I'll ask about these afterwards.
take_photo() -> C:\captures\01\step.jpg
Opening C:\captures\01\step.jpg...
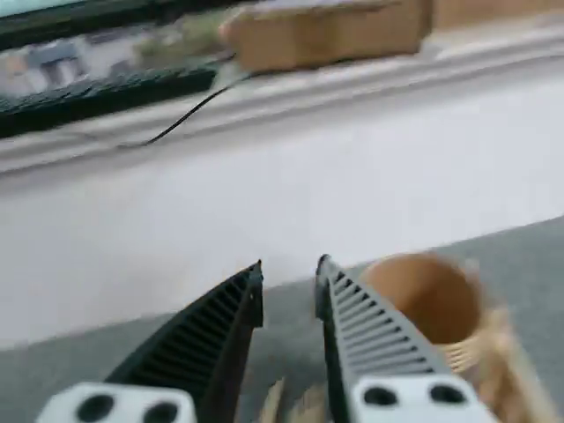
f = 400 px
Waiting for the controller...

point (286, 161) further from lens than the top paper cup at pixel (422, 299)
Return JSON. {"estimate": true}
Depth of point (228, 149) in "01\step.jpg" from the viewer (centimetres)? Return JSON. {"estimate_cm": 43.8}
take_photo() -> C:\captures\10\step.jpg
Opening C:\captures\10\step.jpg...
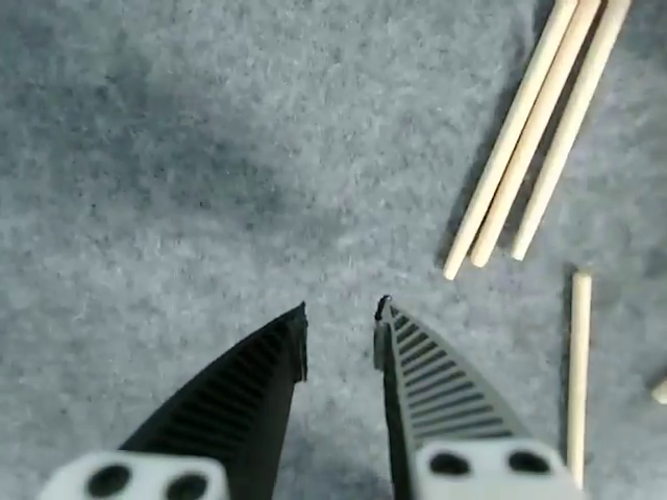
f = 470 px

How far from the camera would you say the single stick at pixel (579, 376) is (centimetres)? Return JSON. {"estimate_cm": 16.7}
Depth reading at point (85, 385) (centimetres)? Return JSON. {"estimate_cm": 18.1}
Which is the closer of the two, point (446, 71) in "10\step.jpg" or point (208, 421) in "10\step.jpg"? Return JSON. {"estimate": "point (208, 421) in \"10\\step.jpg\""}
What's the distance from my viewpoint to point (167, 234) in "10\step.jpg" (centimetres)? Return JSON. {"estimate_cm": 16.2}
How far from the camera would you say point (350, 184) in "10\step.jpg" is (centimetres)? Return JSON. {"estimate_cm": 15.4}
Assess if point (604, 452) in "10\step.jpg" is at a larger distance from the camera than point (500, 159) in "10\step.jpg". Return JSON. {"estimate": true}
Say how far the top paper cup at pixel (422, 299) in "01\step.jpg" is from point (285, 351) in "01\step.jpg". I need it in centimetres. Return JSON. {"estimate_cm": 21.3}
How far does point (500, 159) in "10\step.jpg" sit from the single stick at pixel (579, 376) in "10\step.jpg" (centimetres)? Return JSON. {"estimate_cm": 8.3}
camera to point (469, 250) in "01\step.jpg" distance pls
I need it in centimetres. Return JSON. {"estimate_cm": 51.6}
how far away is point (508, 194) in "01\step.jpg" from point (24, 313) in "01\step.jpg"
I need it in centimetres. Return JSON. {"estimate_cm": 63.6}
